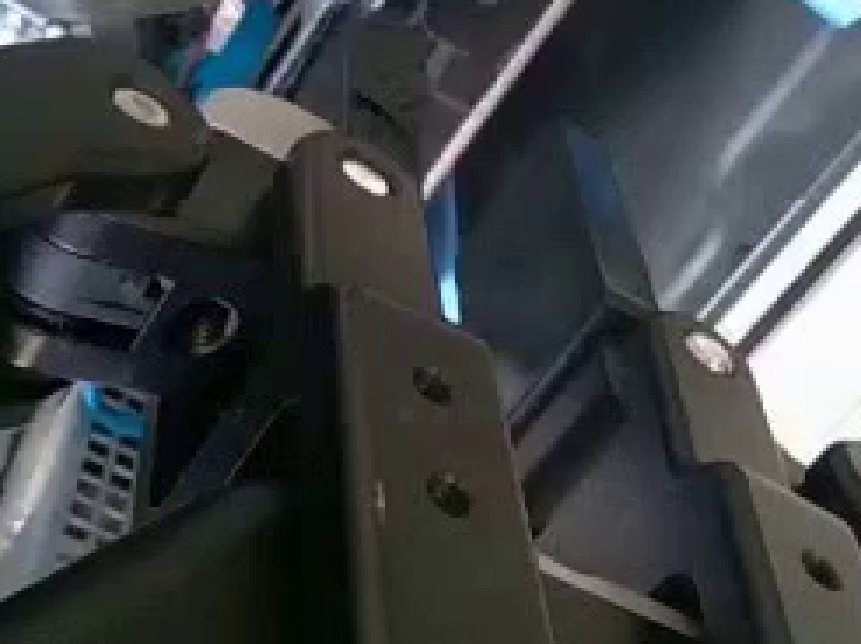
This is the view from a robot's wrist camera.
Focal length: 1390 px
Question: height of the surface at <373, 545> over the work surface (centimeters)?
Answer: About 27.7 centimeters

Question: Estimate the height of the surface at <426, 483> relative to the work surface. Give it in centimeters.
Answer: About 27.0 centimeters

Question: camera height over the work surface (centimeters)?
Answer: About 33.4 centimeters

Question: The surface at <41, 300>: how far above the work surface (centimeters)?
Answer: About 24.6 centimeters

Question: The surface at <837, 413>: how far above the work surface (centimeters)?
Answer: About 0.0 centimeters

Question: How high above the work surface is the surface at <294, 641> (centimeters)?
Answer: About 27.8 centimeters

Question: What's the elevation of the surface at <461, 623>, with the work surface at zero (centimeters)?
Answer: About 28.1 centimeters

